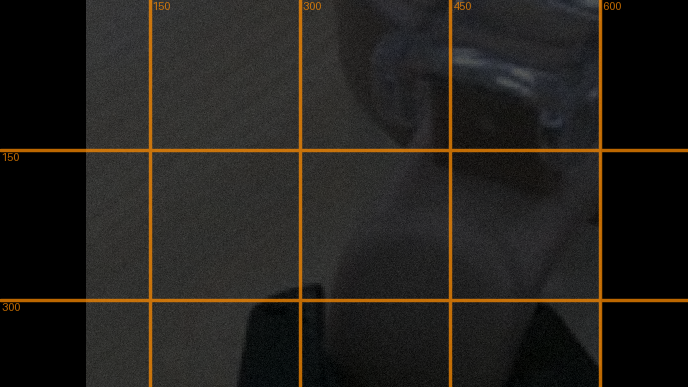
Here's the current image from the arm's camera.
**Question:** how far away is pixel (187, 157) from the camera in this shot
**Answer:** The camera is 22.6 centimetres from pixel (187, 157).

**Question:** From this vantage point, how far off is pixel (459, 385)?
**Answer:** 7.8 centimetres from the camera.

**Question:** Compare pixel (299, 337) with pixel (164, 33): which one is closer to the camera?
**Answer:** Pixel (299, 337) sits closer.

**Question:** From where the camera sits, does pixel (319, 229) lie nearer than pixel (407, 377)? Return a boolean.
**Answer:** False

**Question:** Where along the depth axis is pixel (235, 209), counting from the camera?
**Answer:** Roughly 21.1 centimetres from the viewpoint.

